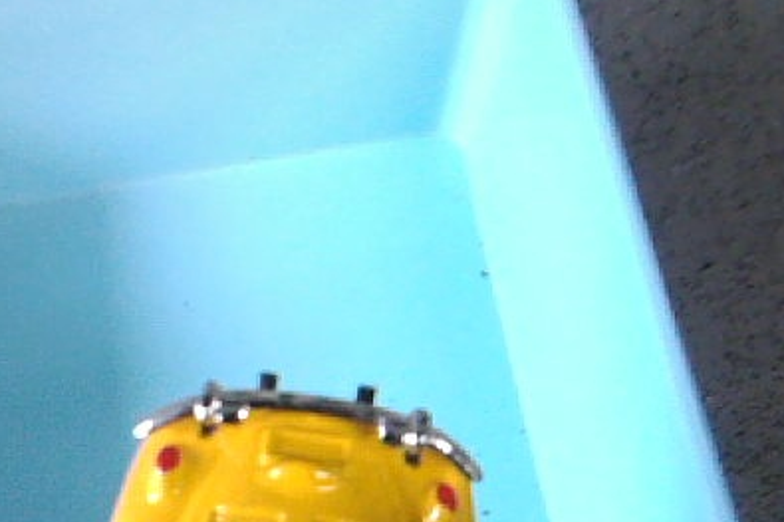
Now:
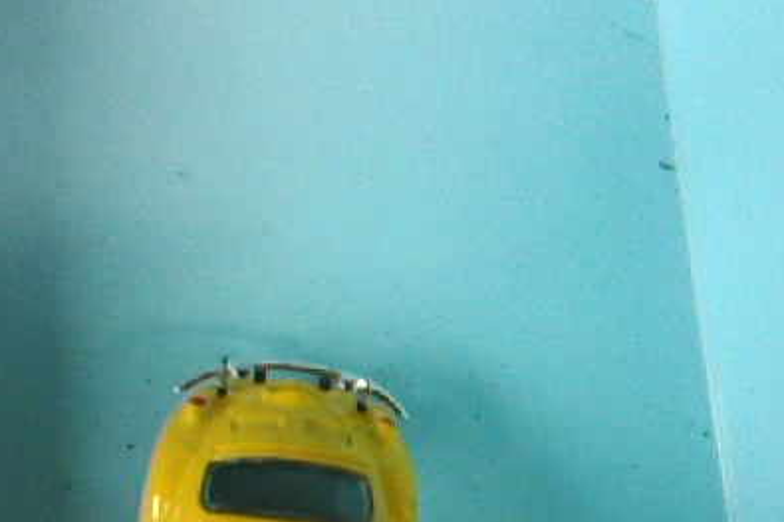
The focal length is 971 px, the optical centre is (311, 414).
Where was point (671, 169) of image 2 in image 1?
[491, 277]
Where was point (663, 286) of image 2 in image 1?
[491, 351]
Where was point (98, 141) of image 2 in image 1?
[129, 294]
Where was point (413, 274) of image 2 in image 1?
[330, 357]
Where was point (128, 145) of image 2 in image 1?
[147, 295]
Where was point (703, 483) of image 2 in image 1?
[526, 473]
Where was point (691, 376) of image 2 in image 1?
[513, 405]
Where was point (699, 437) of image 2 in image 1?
[521, 444]
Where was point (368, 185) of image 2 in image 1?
[298, 305]
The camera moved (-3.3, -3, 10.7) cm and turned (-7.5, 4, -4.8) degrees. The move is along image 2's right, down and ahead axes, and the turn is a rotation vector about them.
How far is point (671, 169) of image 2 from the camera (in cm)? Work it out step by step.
In image 1: (491, 277)
Lens distortion: small
With the camera's turn undone = (491, 277) rotated by (7.5, -4, 4.8) degrees = (442, 160)
Parallax in x = 442 - 671 = -229 px
Pixels from centre = 442 - 311 = 131 px
Depth = (focal length * move right - pixels from centre * move ahead) / parallax = (971 * (-3.3) - 131 * 10.7) / (-229) = (-3204.3 - 1401.7) / (-229) = -4606 / (-229) = 20.1 cm
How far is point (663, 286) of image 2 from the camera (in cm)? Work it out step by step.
In image 1: (491, 351)
Lens distortion: small
With the camera's turn undone = (491, 351) rotated by (7.5, -4, 4.8) degrees = (434, 236)
Parallax in x = 434 - 663 = -229 px
Pixels from centre = 434 - 311 = 123 px
Depth = (focal length * move right - pixels from centre * move ahead) / parallax = (971 * (-3.3) - 123 * 10.7) / (-229) = (-3204.3 - 1316.1) / (-229) = -4520.4 / (-229) = 19.7 cm
